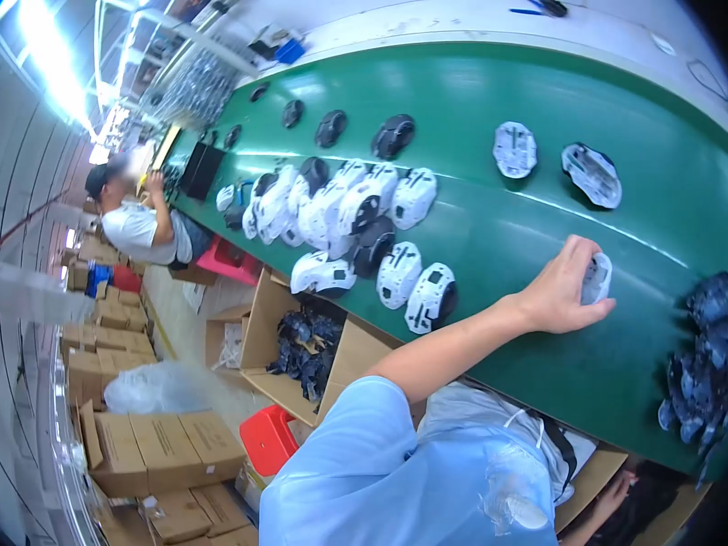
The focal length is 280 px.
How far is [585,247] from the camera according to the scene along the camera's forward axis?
0.854 ft

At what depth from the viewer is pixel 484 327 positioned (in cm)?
31.6

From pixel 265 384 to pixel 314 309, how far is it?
0.991 feet

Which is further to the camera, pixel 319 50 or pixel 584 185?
pixel 319 50

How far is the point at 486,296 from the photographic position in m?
0.418

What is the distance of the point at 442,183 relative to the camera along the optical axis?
1.585 feet

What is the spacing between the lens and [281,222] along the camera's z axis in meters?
0.613

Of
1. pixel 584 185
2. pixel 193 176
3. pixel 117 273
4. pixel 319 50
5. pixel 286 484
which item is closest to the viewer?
pixel 286 484

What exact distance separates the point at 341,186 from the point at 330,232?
9.6 cm

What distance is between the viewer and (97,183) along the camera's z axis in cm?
82.6

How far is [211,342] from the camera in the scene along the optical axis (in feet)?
5.557

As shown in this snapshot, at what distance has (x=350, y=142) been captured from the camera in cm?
141.4

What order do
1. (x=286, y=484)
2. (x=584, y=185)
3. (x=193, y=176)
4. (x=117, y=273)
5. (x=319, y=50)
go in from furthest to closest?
(x=117, y=273) > (x=193, y=176) > (x=319, y=50) > (x=584, y=185) > (x=286, y=484)

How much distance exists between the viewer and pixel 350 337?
638mm

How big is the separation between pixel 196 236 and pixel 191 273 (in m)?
0.782

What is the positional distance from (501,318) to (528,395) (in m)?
0.175

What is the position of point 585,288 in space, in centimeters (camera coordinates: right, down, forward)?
(30.6, 2.2, 29.6)

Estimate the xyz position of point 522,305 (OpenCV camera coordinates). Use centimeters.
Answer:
(19.1, 3.9, 29.7)

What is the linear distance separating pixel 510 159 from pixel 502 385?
14.59 inches

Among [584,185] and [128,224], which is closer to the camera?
[584,185]

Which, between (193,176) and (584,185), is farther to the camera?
(193,176)

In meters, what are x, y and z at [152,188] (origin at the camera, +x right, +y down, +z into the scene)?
(-1.057, -0.432, 1.067)

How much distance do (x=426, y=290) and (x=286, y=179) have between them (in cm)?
43.4
